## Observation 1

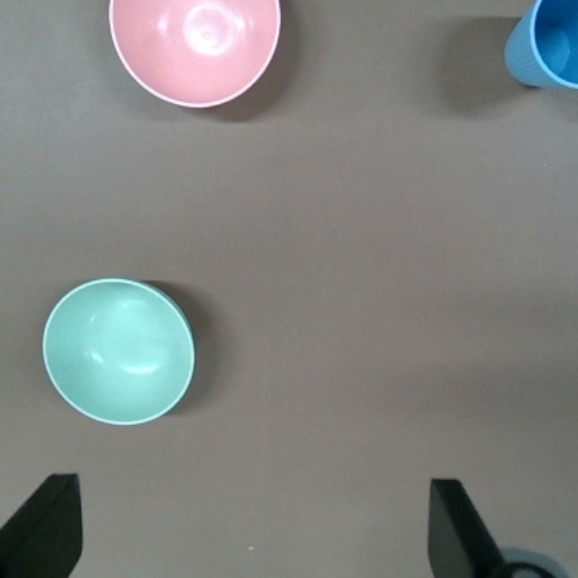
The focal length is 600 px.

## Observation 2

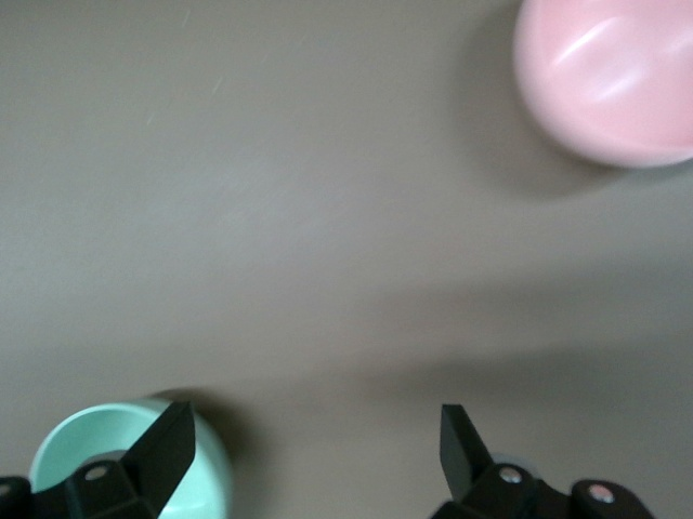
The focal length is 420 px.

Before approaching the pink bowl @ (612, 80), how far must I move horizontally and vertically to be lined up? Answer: right by 7.2 inches, up by 6.4 inches
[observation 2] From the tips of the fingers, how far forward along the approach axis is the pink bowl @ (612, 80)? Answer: 4.8 inches
